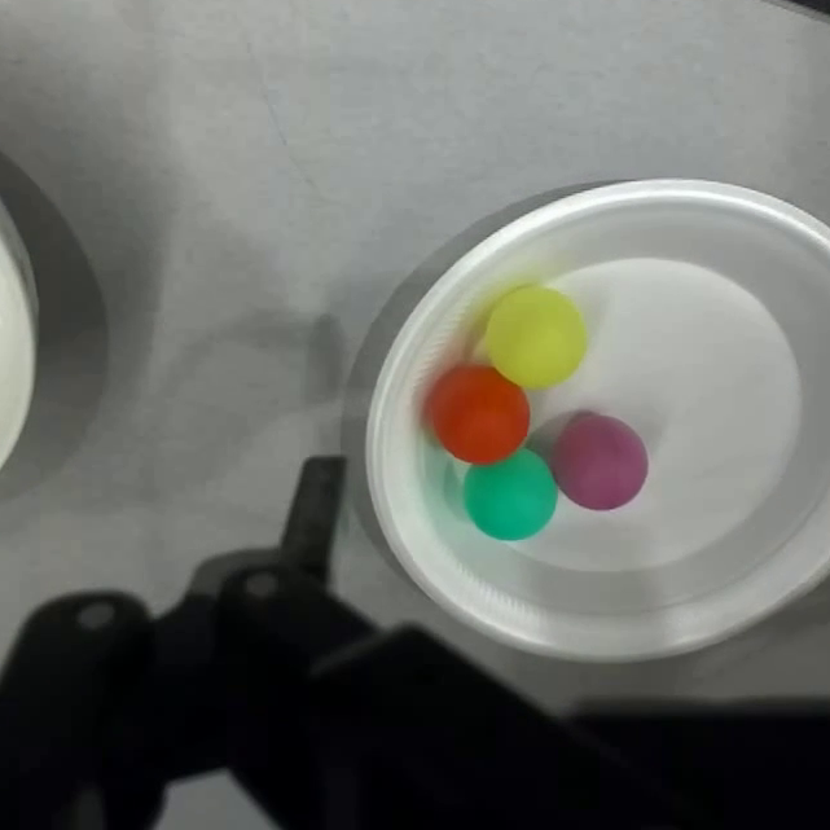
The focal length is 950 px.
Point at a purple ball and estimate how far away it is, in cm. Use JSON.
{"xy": [602, 461], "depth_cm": 38.4}
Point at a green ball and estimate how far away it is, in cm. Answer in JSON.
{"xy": [509, 496], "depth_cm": 38.7}
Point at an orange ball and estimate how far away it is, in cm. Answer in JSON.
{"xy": [481, 416], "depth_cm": 37.2}
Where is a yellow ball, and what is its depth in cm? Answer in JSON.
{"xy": [535, 337], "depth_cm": 37.1}
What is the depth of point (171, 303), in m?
0.381
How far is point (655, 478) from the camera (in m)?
0.428
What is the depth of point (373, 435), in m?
0.381
